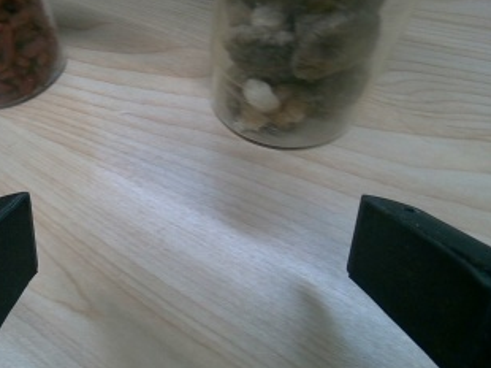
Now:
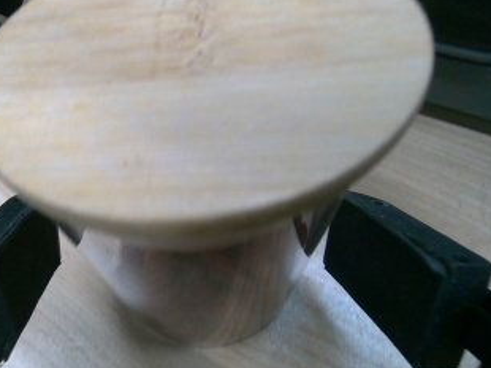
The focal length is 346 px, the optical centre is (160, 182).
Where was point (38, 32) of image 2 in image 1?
out of view
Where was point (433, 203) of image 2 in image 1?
[156, 33]
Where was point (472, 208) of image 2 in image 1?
[177, 33]
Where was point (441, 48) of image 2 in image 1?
out of view
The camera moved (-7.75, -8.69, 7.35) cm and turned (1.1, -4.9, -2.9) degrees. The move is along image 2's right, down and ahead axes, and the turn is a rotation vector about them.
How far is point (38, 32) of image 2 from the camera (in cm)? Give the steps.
Match in image 1: out of view, so can't triangulate
Depth ≈ 5.3 cm
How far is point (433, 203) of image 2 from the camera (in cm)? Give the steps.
Match in image 1: (156, 33)
Lens distortion: small
With the camera's turn undone = (156, 33) rotated by (-1.1, 4.9, 2.9) degrees = (193, 41)
Disparity in x = 193 - 433 = -240 px
Pixels from centre = 193 - 160 = 33 px
Depth = (focal length * move right - pixels from centre * move ahead) / disparity = (346 * (-7.75) - 33 * 7.35) / (-240) = (-2681.5 - 242.55) / (-240) = -2924.05 / (-240) = 12.2 cm
